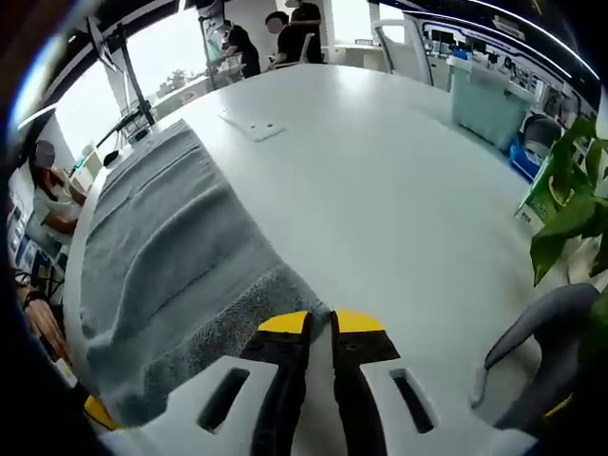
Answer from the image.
Input: Which of point column 319, row 274 and point column 408, row 115 is at the front, depth-wise? Format: JSON
Output: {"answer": "point column 319, row 274"}
Input: Camera distance of point column 394, row 230, in meters? Format: JSON
Output: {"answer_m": 0.160}
Input: From the camera's point of view, how much farther is point column 157, row 289 than point column 405, row 380, in meters? Format: JSON
Output: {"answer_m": 0.093}
Input: How far from point column 319, row 274 is point column 408, row 115, in meters? Format: JSON
Output: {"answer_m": 0.332}
Input: So how far away from us is point column 366, row 282 in this picture, in meters? Format: JSON
Output: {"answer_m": 0.136}
